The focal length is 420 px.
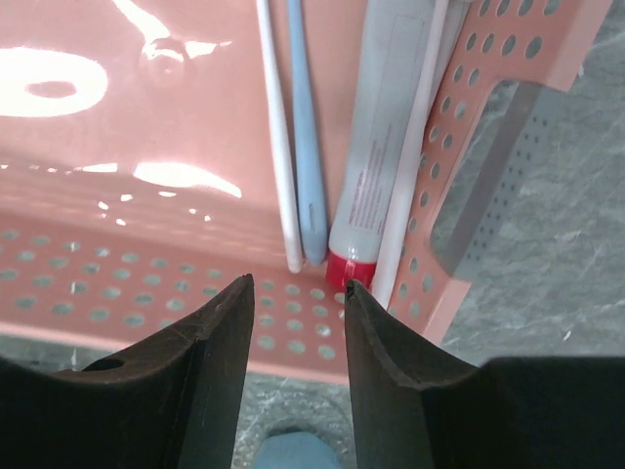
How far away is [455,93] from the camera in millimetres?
199

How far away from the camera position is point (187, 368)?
0.246ft

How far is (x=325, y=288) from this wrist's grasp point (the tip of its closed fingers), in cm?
10.4

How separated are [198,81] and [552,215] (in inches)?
8.77

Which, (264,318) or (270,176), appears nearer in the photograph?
(264,318)

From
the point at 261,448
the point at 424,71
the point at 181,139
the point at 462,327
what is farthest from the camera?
the point at 261,448

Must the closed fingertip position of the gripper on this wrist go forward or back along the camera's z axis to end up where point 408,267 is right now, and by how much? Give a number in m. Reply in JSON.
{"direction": "forward", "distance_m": 0.060}

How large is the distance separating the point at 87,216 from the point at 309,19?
0.159m

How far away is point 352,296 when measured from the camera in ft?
0.400

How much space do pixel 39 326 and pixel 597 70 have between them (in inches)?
11.73

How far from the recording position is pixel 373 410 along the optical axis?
74 millimetres

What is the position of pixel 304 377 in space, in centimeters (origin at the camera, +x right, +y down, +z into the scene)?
(-0.4, 6.4, 19.1)

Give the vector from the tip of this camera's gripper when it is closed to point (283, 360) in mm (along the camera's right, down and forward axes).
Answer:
(-8, 39, 42)

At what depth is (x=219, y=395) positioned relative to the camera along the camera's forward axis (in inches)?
3.77

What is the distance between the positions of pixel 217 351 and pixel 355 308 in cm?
3.7

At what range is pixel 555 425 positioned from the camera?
30 millimetres

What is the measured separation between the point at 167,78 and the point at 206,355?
0.168 metres

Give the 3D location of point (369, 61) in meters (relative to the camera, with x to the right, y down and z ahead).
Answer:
(0.028, -0.084, 0.204)

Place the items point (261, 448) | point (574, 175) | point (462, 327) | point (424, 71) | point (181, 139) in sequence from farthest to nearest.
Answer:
point (261, 448) → point (462, 327) → point (574, 175) → point (181, 139) → point (424, 71)

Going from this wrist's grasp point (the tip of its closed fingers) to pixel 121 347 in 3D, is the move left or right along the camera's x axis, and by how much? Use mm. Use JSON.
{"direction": "left", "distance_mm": 73}

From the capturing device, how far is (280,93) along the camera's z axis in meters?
0.209

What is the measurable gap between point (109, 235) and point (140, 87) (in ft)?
0.273

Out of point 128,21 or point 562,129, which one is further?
point 562,129

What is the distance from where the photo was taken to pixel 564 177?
253 millimetres

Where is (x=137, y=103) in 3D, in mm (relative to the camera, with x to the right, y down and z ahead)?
(-88, -66, 212)

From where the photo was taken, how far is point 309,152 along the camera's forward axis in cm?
22.1

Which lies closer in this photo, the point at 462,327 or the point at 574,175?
the point at 574,175
